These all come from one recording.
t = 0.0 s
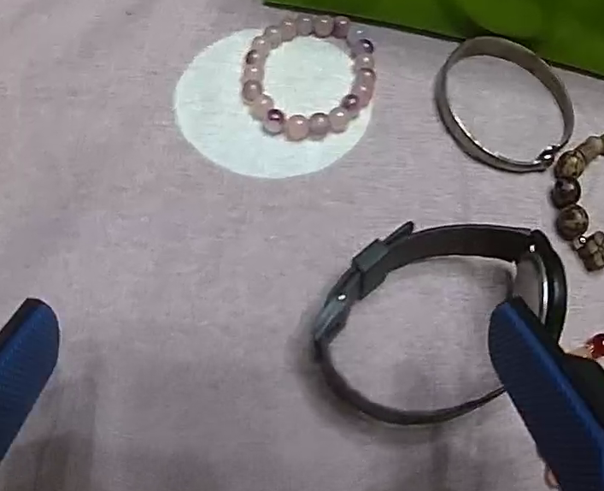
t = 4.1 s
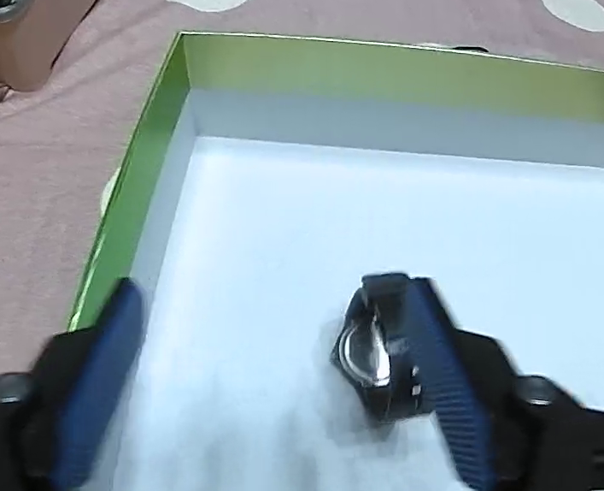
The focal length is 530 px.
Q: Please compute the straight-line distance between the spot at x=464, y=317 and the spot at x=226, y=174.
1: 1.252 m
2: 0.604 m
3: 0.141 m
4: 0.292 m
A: 3
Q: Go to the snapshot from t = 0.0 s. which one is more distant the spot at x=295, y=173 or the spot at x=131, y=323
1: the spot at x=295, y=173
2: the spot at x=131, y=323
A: 1
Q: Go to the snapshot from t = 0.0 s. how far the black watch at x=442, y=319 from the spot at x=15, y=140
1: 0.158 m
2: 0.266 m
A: 1
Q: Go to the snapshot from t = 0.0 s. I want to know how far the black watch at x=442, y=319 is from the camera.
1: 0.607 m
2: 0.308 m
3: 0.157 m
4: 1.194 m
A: 3
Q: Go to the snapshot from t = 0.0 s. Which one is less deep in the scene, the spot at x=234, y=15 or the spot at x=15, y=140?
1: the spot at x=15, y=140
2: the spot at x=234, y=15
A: 1
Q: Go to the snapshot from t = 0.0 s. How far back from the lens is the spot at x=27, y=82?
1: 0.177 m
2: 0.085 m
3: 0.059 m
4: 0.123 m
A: 1
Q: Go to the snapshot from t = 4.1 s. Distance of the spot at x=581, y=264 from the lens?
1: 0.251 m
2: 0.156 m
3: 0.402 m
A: 1
